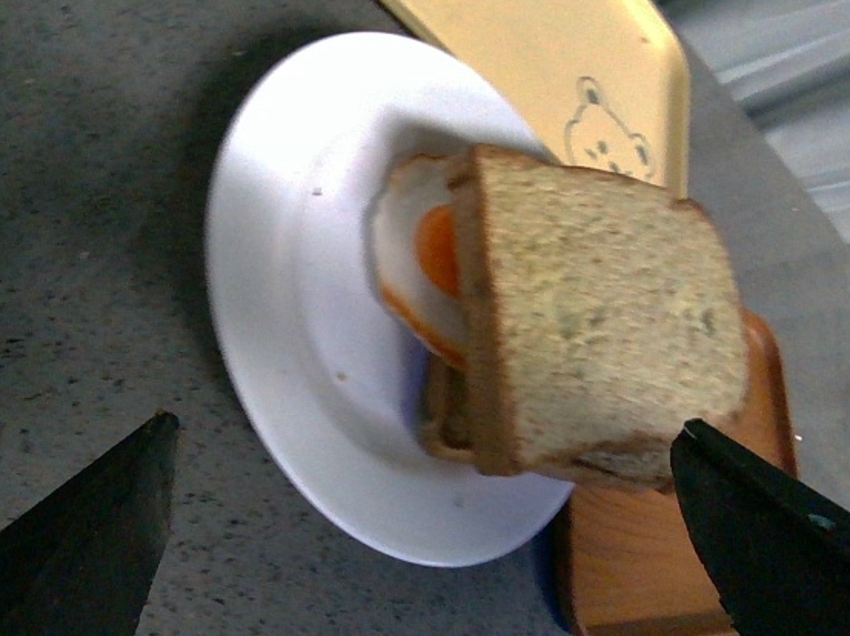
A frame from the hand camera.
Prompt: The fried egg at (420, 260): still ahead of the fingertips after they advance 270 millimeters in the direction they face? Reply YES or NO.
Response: NO

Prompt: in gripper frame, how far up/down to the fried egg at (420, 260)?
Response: down 35 millimeters

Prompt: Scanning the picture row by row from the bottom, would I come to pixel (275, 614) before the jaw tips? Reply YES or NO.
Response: YES

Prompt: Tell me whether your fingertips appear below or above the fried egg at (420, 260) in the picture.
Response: below

